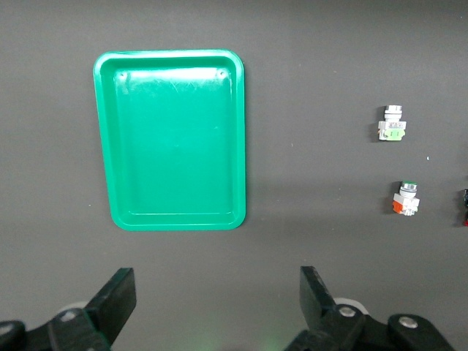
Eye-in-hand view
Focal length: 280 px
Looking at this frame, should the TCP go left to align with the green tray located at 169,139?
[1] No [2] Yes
2
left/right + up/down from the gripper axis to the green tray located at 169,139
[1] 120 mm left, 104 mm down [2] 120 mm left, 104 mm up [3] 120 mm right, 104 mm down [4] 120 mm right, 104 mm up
2
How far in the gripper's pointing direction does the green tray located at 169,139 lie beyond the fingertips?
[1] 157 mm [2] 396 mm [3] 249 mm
2
